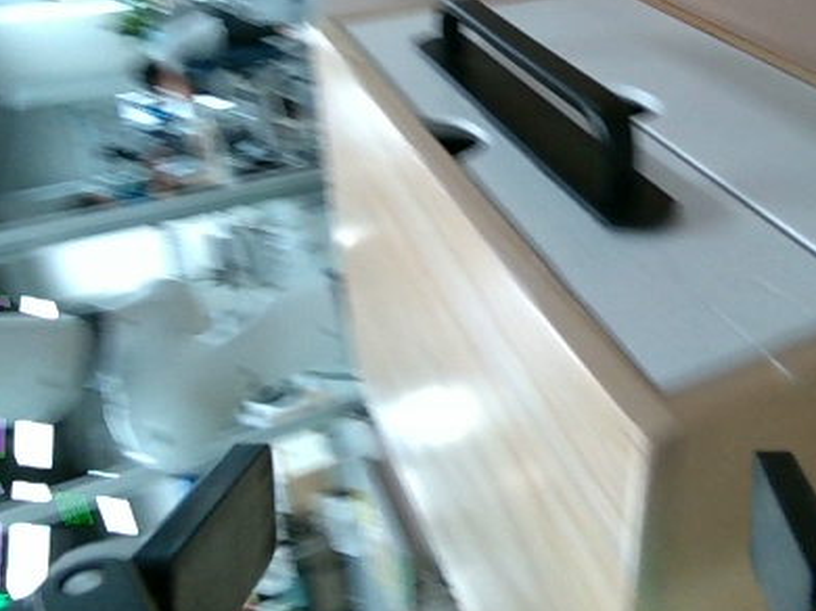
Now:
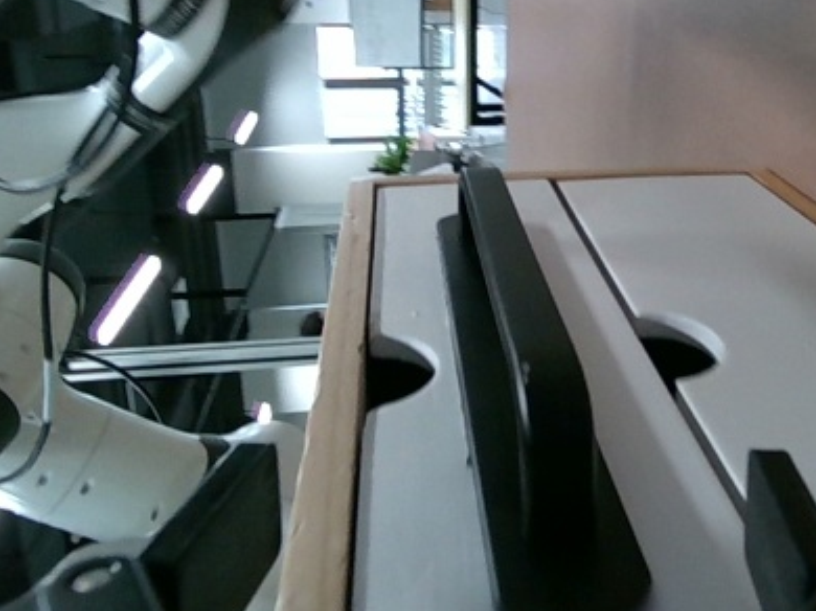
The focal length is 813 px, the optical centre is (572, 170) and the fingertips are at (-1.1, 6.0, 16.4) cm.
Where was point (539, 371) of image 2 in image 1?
[603, 106]
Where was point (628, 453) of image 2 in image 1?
[637, 158]
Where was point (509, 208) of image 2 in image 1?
[499, 18]
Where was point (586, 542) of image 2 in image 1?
[635, 192]
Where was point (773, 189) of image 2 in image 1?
out of view
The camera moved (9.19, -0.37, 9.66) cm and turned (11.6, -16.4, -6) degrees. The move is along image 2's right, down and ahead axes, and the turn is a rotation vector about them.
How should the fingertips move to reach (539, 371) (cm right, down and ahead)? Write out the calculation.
Match in image 1: (603, 106)
Lens distortion: small
Without the rotation = (603, 106) rotated by (-11.6, 16.4, 6) degrees = (845, 290)
Shift in x = 845 − 539 = 306 px
Pixels from centre = 845 − 572 = 273 px
Depth = (focal length × move right − pixels from centre × move ahead) / shift = (813 × 9.19 − 273 × 9.66) / 306 = (7471.47 − 2637.18) / 306 = 4834.29 / 306 = 15.8 cm
Right of the camera = (x − centre x) × depth / focal length = (539 − 572) × 15.8 / 813 = -0.6 cm
Down from the camera = (y − centre y) × depth / focal length = (371 − 170) × 15.8 / 813 = 3.9 cm
Offset = (right, down, depth) − fingertips = (-0.6, 3.9, 15.8) − (-1.1, 6.0, 16.4) = (0.5, -2.1, -0.6) cm
Would the fingertips close on that exact spot? no
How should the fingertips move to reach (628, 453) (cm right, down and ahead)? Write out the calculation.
Match in image 1: (637, 158)
Lens distortion: small
Without the rotation = (637, 158) rotated by (-11.6, 16.4, 6) degrees = (880, 351)
Shift in x = 880 − 628 = 252 px
Pixels from centre = 880 − 572 = 308 px
Depth = (focal length × move right − pixels from centre × move ahead) / shift = (813 × 9.19 − 308 × 9.66) / 252 = (7471.47 − 2975.28) / 252 = 4496.19 / 252 = 17.8 cm
Right of the camera = (x − centre x) × depth / focal length = (628 − 572) × 17.8 / 813 = 1.2 cm
Down from the camera = (y − centre y) × depth / focal length = (453 − 170) × 17.8 / 813 = 6.2 cm
Offset = (right, down, depth) − fingertips = (1.2, 6.2, 17.8) − (-1.1, 6.0, 16.4) = (2.3, 0.2, 1.4) cm
Would the fingertips close on that exact spot? maybe
